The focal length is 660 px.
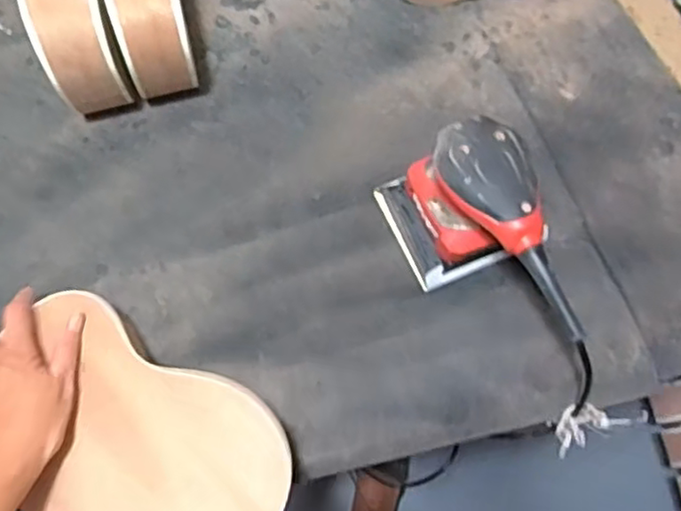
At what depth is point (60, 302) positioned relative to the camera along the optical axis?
1.773ft

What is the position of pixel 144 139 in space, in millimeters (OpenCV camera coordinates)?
(-206, -121, 666)

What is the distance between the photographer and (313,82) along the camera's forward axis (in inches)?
27.07

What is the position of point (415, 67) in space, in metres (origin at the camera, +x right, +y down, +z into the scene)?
(0.077, -0.202, 0.704)

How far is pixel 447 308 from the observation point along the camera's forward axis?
627 millimetres

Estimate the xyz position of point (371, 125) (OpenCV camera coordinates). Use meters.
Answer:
(0.030, -0.134, 0.677)

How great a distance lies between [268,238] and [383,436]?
0.674 feet

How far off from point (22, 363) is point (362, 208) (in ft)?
1.098

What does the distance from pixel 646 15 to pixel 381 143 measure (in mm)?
327

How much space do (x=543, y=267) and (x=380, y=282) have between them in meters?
0.158

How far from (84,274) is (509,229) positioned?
1.274 ft

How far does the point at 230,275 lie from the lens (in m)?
0.625

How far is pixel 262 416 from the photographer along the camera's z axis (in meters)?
0.518

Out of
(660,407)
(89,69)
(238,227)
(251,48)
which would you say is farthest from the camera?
(660,407)

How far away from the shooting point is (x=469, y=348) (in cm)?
61.5

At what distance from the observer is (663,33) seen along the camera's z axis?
725 millimetres

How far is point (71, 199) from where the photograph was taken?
2.098 feet

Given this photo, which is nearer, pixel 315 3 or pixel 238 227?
pixel 238 227

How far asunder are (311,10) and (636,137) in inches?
14.09

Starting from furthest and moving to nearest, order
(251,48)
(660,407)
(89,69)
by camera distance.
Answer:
(660,407), (251,48), (89,69)

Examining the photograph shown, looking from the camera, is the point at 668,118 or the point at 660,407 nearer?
the point at 668,118

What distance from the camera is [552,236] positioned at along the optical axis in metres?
0.648

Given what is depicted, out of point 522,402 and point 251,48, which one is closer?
point 522,402
